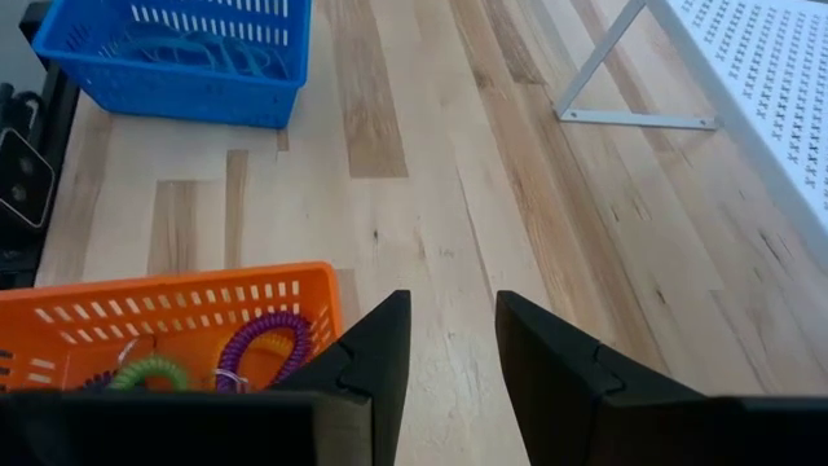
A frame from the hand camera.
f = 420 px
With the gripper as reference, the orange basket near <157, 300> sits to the left.
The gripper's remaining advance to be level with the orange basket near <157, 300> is 3 inches.
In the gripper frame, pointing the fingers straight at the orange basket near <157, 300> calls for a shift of 5 inches to the left and 2 inches down.
